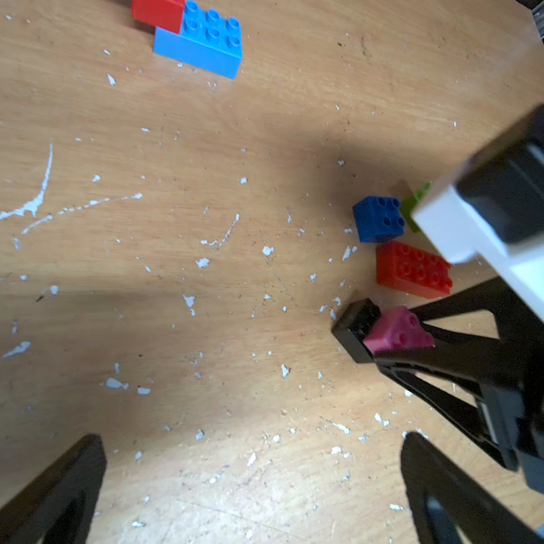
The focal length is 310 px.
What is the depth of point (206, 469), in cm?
17.3
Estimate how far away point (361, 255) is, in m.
0.259
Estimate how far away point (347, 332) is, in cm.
21.2
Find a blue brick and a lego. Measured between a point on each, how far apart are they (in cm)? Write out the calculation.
Blue brick: at (376, 212), depth ≈ 25.1 cm
Lego: at (412, 270), depth ≈ 24.7 cm
Offset in the image plane ≈ 5.3 cm
Depth offset = 25.1 - 24.7 = 0.4 cm
Total distance = √(offset in the image plane² + depth offset²) = √(5.3² + 0.4²) = 5.3 cm
